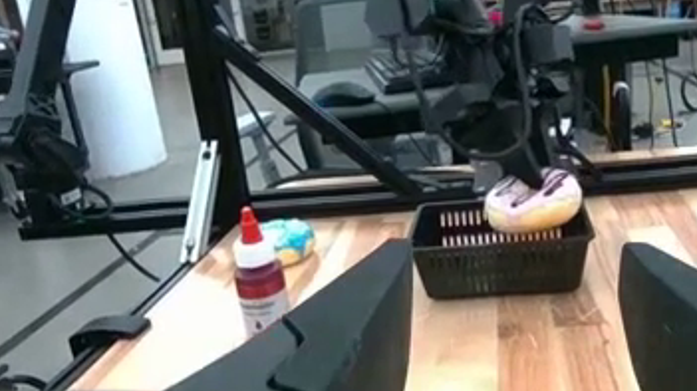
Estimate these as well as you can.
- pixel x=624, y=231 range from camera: 0.619 m
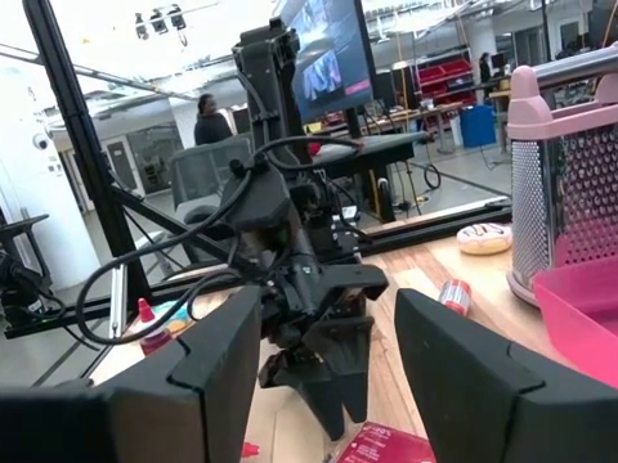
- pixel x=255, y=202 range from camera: 0.371 m
